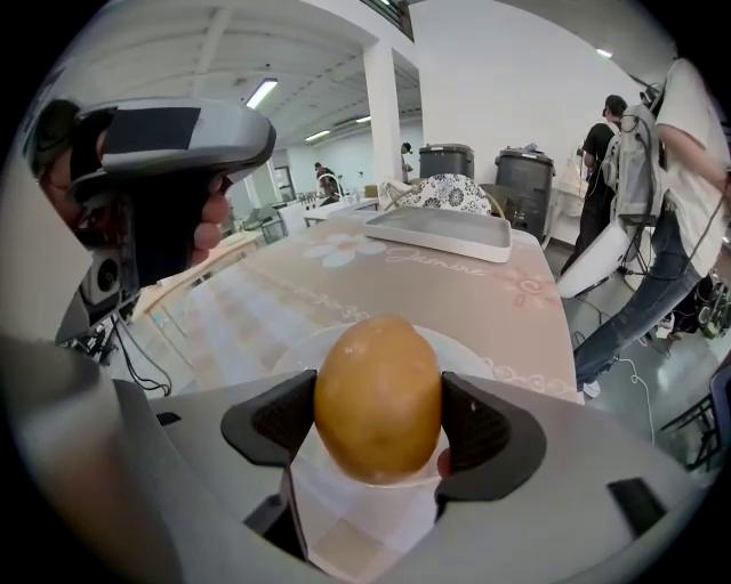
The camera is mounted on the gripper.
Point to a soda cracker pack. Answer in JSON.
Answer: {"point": null}
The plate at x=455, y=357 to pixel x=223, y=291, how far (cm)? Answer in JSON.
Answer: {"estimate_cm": 37.1}
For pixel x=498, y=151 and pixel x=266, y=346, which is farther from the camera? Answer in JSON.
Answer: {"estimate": "pixel x=498, y=151"}
